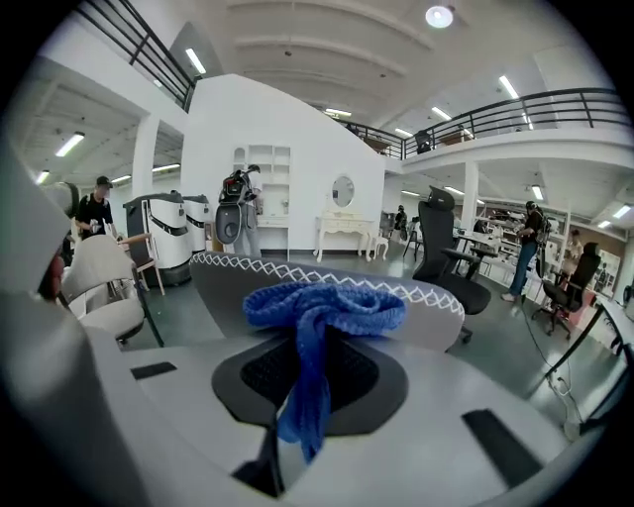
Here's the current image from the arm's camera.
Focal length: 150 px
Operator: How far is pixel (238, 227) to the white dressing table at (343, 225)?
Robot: I'd say 5.2 feet.
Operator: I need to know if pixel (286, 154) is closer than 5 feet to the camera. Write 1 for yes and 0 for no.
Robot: 0
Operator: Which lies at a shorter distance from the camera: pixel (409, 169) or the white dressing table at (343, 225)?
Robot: The white dressing table at (343, 225) is closer.
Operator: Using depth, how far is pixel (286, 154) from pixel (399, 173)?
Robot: The distance is about 12.3 feet.
